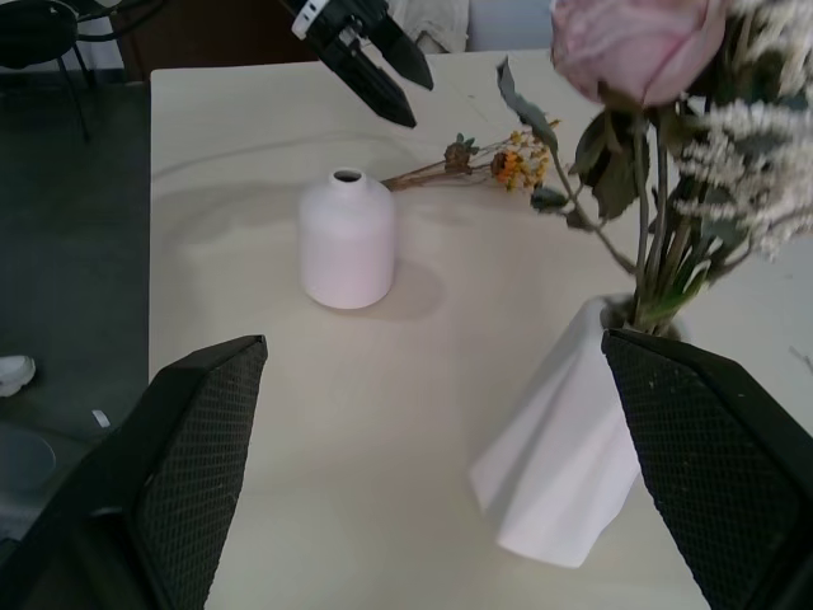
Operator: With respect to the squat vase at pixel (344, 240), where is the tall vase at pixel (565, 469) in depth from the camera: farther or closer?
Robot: closer
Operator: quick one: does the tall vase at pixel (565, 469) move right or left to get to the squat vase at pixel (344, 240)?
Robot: left
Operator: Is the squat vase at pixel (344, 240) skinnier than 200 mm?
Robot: yes
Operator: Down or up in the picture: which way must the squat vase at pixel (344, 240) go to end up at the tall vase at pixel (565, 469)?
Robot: down
